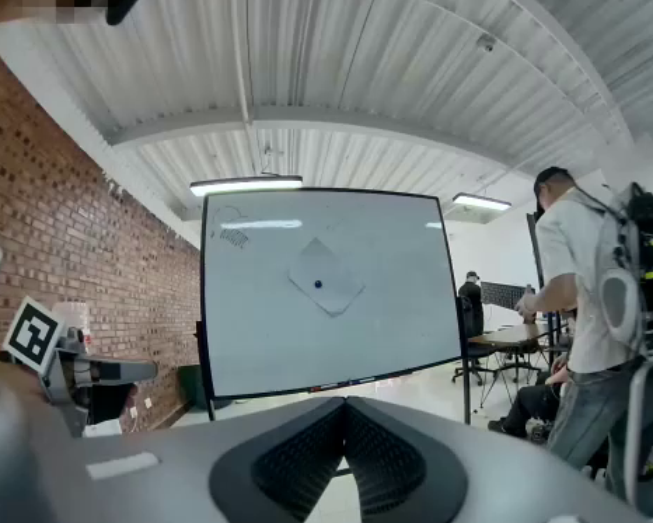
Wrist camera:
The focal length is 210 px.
> quick check: the point at (x=400, y=135) or the point at (x=185, y=293) closer to cam? Reply in plain English.
Of the point at (x=400, y=135) and the point at (x=185, y=293), the shallower in depth is the point at (x=400, y=135).
> Of the point at (x=477, y=239) and the point at (x=381, y=372), which sits deeper in the scene? Reply in plain English.
Between the point at (x=477, y=239) and the point at (x=381, y=372), the one lying at greater depth is the point at (x=477, y=239).
> Work out how far the point at (x=297, y=257) is from the camera's viewpoint. Reply in plain English.
By my estimate, the point at (x=297, y=257) is 0.90 meters from the camera.
> If you stretched a string from the point at (x=477, y=239) straight to the point at (x=297, y=257), how long would it be? Reply in plain English.
In the real scene, the point at (x=477, y=239) and the point at (x=297, y=257) are separated by 4.00 meters, point to point.
> From the camera's point of view, is the point at (x=358, y=115) more than 0.8 meters away?
Yes
> depth of the point at (x=181, y=338)
Reply in plain English.
From where the picture was taken, the point at (x=181, y=338) is about 2.73 meters away.
